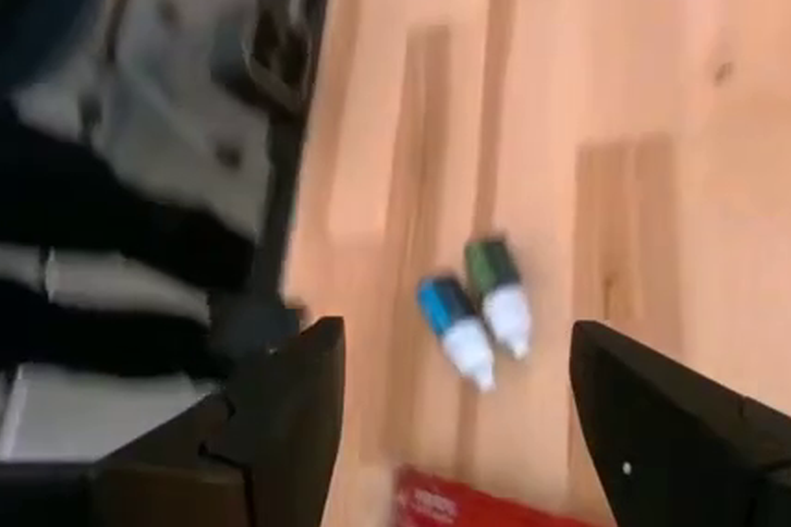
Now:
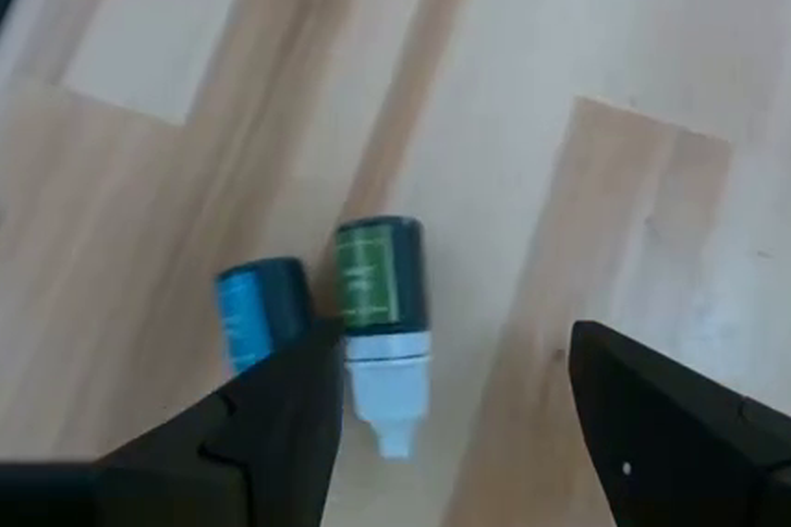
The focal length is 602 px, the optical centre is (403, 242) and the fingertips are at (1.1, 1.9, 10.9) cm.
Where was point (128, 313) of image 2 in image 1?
[382, 325]
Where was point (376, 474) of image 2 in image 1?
[515, 370]
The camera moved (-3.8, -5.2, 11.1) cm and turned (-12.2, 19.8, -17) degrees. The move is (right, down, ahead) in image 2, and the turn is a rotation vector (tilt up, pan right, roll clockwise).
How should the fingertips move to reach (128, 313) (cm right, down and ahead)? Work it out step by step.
Match in image 1: (382, 325)
Lens distortion: small
Without the rotation = (382, 325) rotated by (12.2, -19.8, 17) degrees = (159, 155)
Disparity in y = 155 − 313 = -158 px
Pixels from centre = 155 − 242 = -87 px
Depth = (focal length × move down − pixels from centre × move ahead) ÷ disparity = (602 × (-5.2) − (-87) × 11.1) ÷ (-158) = (-3130.4 − (-965.7)) ÷ (-158) = -2164.7 ÷ (-158) = 13.7 cm
Right of the camera = (x − centre x) × depth ÷ focal length = (128 − 403) × 13.7 ÷ 602 = -6.3 cm
Down from the camera = (y − centre y) × depth ÷ focal length = (313 − 242) × 13.7 ÷ 602 = 1.6 cm
From the fingertips = (right, down, depth) − fingertips = (-6.3, 1.6, 13.7) − (1.1, 1.9, 10.9) = (-7.4, -0.3, 2.8) cm
Between the fingers? no
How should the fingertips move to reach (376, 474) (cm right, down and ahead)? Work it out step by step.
Match in image 1: (515, 370)
Lens distortion: small
Without the rotation = (515, 370) rotated by (12.2, -19.8, 17) degrees = (284, 236)
Disparity in y = 236 − 474 = -238 px
Pixels from centre = 236 − 242 = -6 px
Depth = (focal length × move down − pixels from centre × move ahead) ÷ disparity = (602 × (-5.2) − (-6) × 11.1) ÷ (-238) = (-3130.4 − (-66.6)) ÷ (-238) = -3063.8 ÷ (-238) = 12.9 cm
Right of the camera = (x − centre x) × depth ÷ focal length = (376 − 403) × 12.9 ÷ 602 = -0.6 cm
Down from the camera = (y − centre y) × depth ÷ focal length = (474 − 242) × 12.9 ÷ 602 = 5.0 cm
From the fingertips = (right, down, depth) − fingertips = (-0.6, 5.0, 12.9) − (1.1, 1.9, 10.9) = (-1.7, 3.1, 2.0) cm
Between the fingers? no
